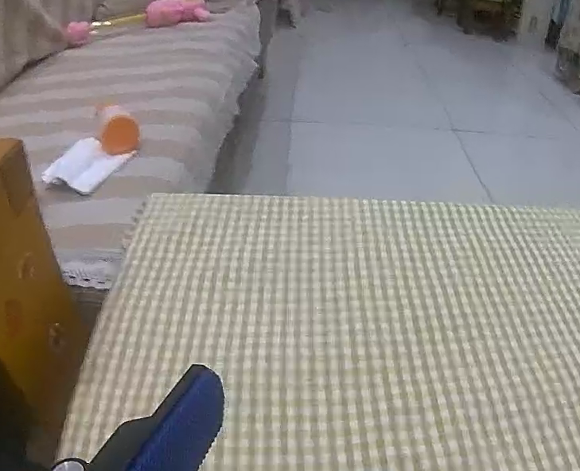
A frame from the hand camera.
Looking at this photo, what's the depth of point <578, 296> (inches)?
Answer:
15.1 inches, roughly.
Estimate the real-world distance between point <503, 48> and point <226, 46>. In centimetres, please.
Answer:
About 221.8 centimetres.
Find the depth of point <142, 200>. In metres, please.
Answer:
0.601 metres from the camera.
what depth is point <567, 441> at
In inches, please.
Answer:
Roughly 10.7 inches.
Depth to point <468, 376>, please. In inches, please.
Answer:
Estimated at 12.7 inches.
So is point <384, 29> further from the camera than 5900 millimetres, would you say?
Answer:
no
